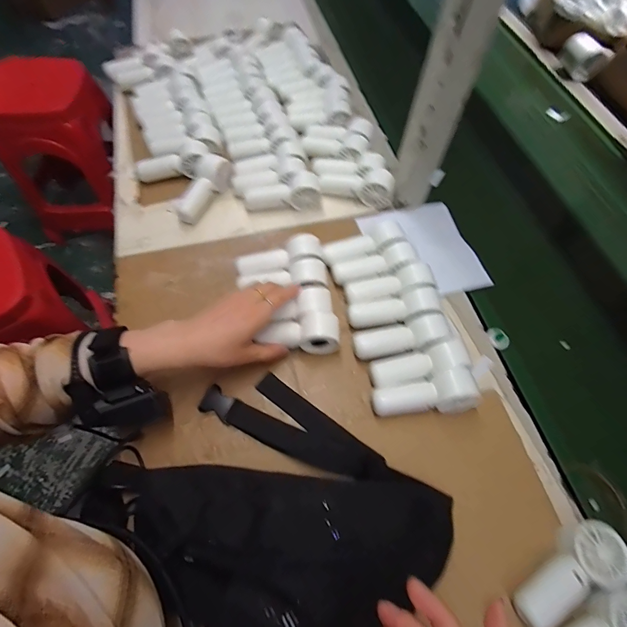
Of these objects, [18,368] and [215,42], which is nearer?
[18,368]

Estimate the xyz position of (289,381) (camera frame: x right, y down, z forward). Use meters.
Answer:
(-0.028, 0.079, 0.423)

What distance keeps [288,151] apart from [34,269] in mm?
627

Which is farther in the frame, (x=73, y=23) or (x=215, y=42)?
(x=73, y=23)

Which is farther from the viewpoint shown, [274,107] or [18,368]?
[274,107]

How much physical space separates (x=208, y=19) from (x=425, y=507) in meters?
1.036

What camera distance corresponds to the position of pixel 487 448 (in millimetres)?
400

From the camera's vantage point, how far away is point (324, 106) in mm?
613

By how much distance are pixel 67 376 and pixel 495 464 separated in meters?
0.433

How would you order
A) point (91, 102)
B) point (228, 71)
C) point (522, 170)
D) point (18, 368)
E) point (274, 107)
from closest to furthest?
point (18, 368) < point (274, 107) < point (228, 71) < point (522, 170) < point (91, 102)

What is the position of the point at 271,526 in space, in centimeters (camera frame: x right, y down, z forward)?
(-3.3, 16.3, 28.3)

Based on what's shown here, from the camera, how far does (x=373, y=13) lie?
1.974 m

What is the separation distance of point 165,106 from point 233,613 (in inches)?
26.81

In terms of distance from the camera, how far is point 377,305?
0.444 m

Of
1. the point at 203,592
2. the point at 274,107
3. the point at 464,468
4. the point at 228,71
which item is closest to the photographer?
the point at 203,592

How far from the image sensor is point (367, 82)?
228.5 centimetres

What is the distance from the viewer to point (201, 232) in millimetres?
534

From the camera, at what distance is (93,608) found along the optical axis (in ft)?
0.695

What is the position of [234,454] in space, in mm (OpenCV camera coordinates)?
(-85, 150, 392)

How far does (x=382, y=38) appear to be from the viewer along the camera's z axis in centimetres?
209.7

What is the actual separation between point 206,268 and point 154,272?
0.069m

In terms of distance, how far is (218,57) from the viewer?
0.670m

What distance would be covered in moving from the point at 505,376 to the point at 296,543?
306 mm
